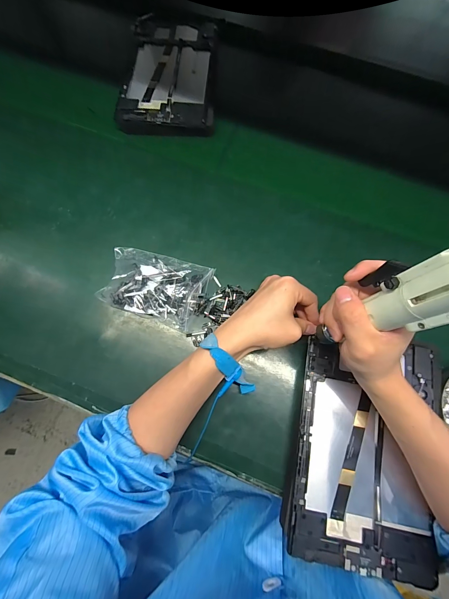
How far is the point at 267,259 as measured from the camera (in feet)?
1.295

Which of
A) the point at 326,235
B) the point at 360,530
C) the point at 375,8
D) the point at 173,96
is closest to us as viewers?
the point at 360,530

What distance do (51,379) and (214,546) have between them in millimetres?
268

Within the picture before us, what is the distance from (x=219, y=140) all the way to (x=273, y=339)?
0.360m

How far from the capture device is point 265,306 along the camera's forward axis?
11.44 inches

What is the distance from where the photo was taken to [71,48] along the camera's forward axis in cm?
106.8

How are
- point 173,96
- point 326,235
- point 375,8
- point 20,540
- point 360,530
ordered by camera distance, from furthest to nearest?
point 375,8 → point 173,96 → point 326,235 → point 360,530 → point 20,540

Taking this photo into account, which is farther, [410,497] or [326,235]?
[326,235]

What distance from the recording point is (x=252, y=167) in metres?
0.437

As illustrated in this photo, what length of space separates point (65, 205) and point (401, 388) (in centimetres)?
49.6

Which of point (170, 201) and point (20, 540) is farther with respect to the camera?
point (170, 201)

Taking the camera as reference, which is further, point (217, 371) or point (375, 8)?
point (375, 8)

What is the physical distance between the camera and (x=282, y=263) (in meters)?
0.392

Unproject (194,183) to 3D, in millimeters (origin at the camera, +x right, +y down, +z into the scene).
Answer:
(-48, -185, 428)

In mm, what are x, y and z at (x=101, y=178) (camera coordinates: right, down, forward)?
(-195, -191, 425)

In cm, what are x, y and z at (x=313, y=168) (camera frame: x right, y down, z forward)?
(14.6, -21.6, 44.2)

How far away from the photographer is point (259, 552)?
315 millimetres

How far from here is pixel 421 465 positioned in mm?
261

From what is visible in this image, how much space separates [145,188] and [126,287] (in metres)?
0.169

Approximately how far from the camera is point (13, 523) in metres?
0.244

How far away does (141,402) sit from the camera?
0.944 feet

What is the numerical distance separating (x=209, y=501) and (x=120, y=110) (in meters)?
0.640

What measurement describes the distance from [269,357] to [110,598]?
0.264 meters
